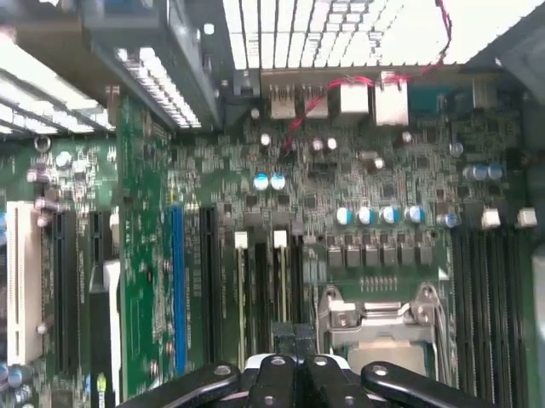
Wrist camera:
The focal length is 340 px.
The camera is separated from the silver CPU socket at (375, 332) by 18.7 cm.
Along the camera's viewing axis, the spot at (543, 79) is 14.2 cm out.
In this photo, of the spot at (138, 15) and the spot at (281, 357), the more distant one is the spot at (281, 357).
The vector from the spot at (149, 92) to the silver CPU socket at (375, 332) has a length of 16.6 cm.
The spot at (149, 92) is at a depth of 13.3 cm.
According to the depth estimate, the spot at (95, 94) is 13.2 cm from the camera.
